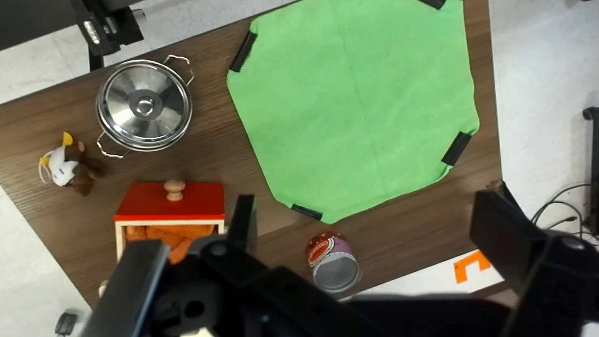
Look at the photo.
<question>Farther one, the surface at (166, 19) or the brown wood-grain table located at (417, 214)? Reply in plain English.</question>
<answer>Between the brown wood-grain table located at (417, 214) and the surface at (166, 19), the one that lies farther from the camera is the surface at (166, 19).</answer>
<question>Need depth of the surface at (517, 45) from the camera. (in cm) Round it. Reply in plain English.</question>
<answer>From the lens, the surface at (517, 45) is about 133cm away.</answer>
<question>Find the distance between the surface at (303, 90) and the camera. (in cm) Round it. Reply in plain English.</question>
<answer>From the lens, the surface at (303, 90) is about 49cm away.</answer>
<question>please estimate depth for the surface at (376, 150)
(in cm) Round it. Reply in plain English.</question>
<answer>From the lens, the surface at (376, 150) is about 54cm away.</answer>
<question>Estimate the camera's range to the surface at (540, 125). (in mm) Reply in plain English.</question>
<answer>Relative to the camera, the surface at (540, 125) sits at a depth of 1477mm.</answer>
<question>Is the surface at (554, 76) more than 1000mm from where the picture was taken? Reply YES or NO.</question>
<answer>YES</answer>
